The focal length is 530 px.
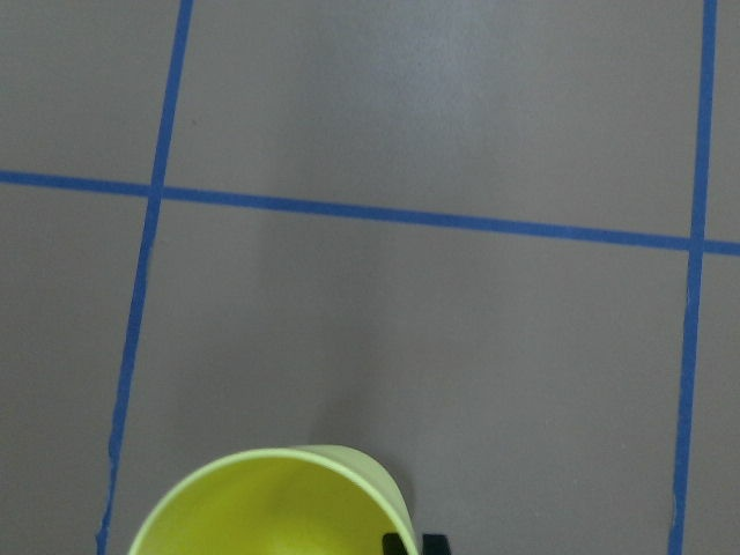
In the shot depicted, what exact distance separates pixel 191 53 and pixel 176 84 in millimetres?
27

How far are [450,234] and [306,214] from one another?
10.9 cm

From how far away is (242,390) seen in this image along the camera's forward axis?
392 millimetres

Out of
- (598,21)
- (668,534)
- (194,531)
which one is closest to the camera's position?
(194,531)

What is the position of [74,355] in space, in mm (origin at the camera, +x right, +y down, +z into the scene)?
(-220, 60, 396)

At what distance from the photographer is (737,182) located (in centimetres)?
39.8

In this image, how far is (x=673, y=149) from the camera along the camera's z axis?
1.314 feet

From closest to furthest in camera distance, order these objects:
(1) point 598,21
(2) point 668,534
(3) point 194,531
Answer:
(3) point 194,531, (2) point 668,534, (1) point 598,21

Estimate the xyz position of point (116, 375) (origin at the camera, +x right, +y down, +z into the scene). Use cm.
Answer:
(-18.8, 7.4, 39.4)

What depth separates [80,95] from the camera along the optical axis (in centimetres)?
41.2

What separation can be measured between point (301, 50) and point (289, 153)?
0.082 metres

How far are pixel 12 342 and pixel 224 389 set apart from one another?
164mm

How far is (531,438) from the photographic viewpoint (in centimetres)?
38.6

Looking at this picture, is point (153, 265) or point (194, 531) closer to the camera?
point (194, 531)

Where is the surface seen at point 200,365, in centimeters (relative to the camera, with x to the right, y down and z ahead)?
(-12.5, 6.7, 39.4)

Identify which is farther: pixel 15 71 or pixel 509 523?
pixel 15 71

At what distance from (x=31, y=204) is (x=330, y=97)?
242 millimetres

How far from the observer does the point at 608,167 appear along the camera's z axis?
1.314ft

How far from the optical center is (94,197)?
15.95 inches

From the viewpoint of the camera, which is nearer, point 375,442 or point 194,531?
point 194,531

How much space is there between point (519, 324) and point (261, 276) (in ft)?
0.637

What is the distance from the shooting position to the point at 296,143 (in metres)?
0.406

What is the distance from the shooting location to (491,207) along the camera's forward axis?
0.400 m
